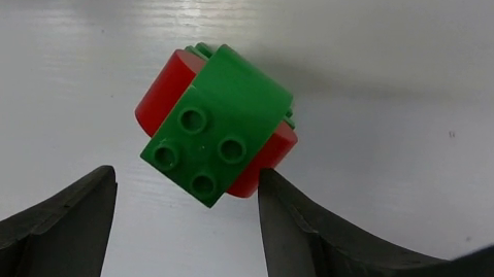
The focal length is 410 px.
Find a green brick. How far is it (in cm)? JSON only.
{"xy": [231, 108], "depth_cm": 13.8}
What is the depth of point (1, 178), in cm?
26.9
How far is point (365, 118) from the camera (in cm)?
21.8
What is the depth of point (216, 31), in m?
0.221
